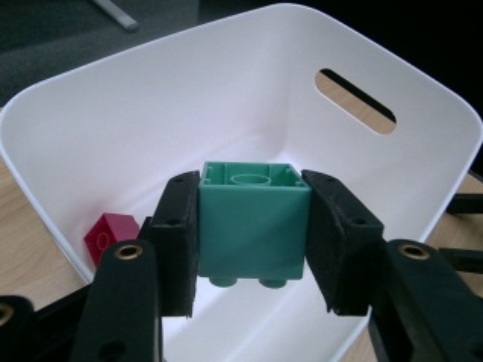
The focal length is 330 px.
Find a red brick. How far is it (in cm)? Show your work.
Pixel: (109, 234)
Edge pixels: (86, 249), (132, 217)
Span in the image = sqrt((132 - 86)^2 + (249 - 217)^2) = 56 px
Actual span ≈ 4.2 cm
Depth = focal length * actual span / span in the image = 330 * 4.2 / 56 = 24.8 cm
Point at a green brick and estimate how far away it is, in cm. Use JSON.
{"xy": [253, 226], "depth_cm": 9.5}
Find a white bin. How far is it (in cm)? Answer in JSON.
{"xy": [147, 96], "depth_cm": 22.6}
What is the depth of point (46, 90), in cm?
16.4
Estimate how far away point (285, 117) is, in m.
0.343
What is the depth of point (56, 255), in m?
0.261
